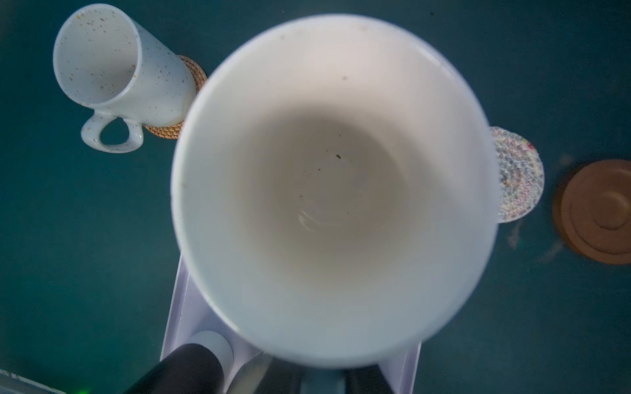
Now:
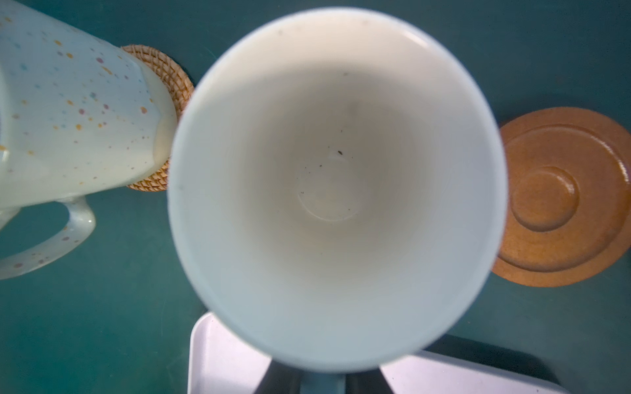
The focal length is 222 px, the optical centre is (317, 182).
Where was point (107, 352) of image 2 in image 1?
[118, 255]
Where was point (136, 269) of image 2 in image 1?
[152, 191]
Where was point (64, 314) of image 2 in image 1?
[91, 226]
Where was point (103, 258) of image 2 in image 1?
[129, 183]
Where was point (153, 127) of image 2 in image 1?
[185, 91]
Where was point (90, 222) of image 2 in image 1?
[140, 139]
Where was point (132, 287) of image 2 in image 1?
[146, 204]
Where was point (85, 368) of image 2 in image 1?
[97, 269]
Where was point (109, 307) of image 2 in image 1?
[126, 220]
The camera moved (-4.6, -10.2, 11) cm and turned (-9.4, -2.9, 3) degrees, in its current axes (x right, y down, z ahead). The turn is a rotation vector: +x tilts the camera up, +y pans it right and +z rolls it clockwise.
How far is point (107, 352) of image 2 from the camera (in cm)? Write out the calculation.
Same point in image 1: (118, 255)
Lens distortion: small, but non-square pixels can throw off triangulation
Depth by eye ≈ 22.0 cm
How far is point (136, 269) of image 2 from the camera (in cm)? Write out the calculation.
Same point in image 1: (152, 191)
Lens distortion: small
Without the rotation = (152, 191) rotated by (9.4, 2.9, -3) degrees = (168, 163)
Disparity in y = 163 - 269 = -106 px
Pixels from centre = 163 - 182 = -19 px
Depth = (focal length * move down - pixels from centre * move ahead) / disparity = (222 * (-10.2) - (-19) * 11) / (-106) = (-2264.4 - (-209)) / (-106) = -2055.4 / (-106) = 19.4 cm
